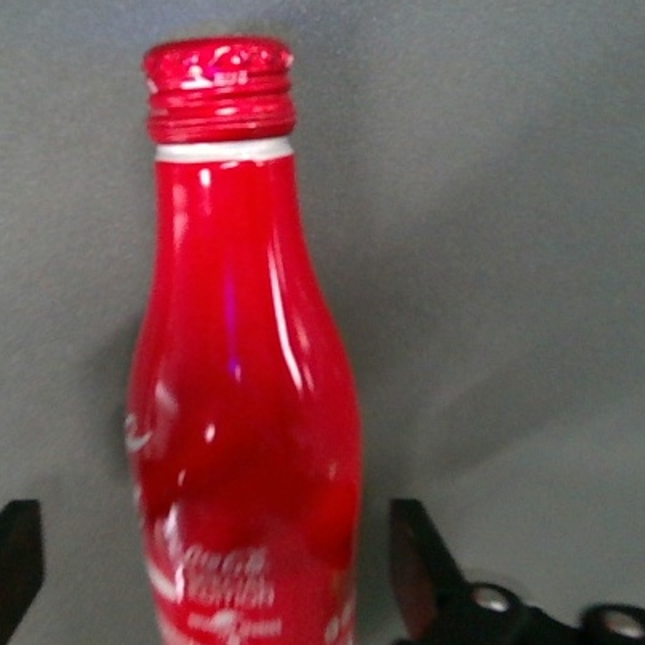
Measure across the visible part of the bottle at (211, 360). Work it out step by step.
True size ~ 4.8 cm
Opposite edges: (133, 360), (348, 360)
Size in the image = 348 - 133 = 215 px
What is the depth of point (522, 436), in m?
0.163
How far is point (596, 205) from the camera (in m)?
0.145
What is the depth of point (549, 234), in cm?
14.7
